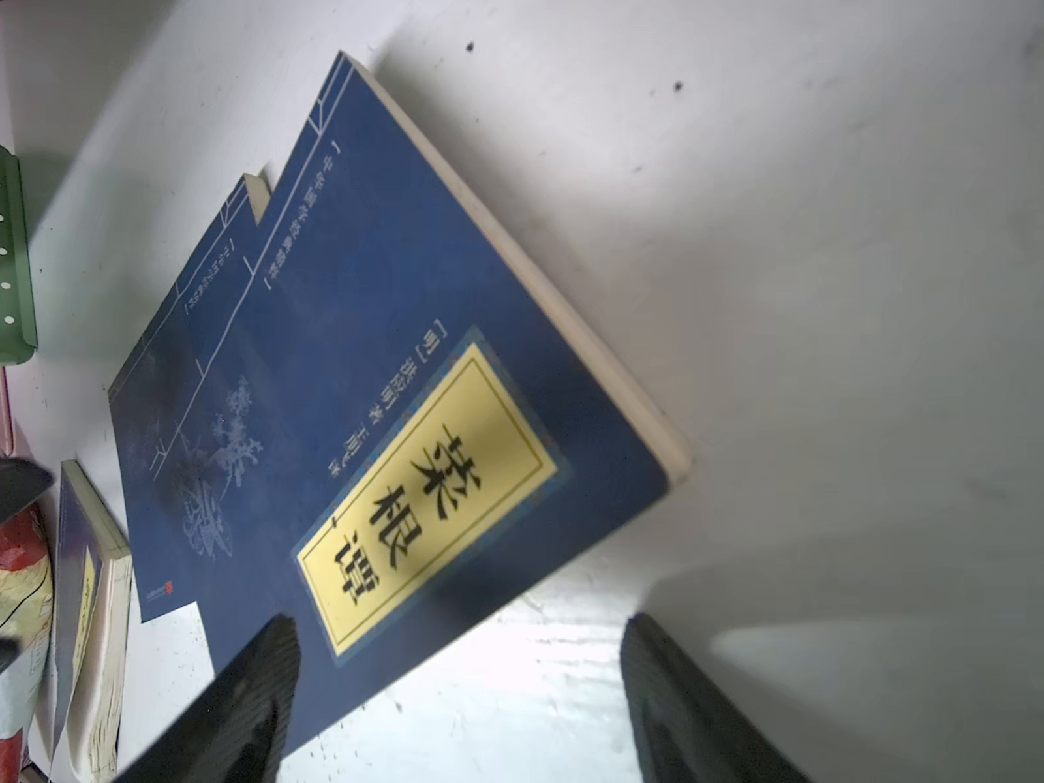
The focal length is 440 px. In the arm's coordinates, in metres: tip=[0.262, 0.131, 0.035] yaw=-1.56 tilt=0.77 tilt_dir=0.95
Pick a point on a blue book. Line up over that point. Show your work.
Blue book: at (387, 433)
Going straight down, the gripper lands at: (472, 630)
Gap right in the image ≈ -0.026 m
Gap up in the image ≈ 0.039 m
Image right, in the arm's axes = (cos(yaw), sin(yaw)) = (cos(-1.56), sin(-1.56)) = (0.011, -1.000)
Image up, in the arm's axes = (-sin(yaw), cos(yaw)) = (1.000, 0.011)
Move = gap right × image right + gap up × image up = -0.026 × (0.011, -1.000) + 0.039 × (1.000, 0.011) = (0.039, 0.026) m
Goal = tip + move = (0.262, 0.131) + (0.039, 0.026) = (0.301, 0.157) m
Distance to move = √(0.039² + 0.026²) = 0.047 m
Lined up to begin with (within 0.02 m)? 0.047 ≥ 0.02, so no
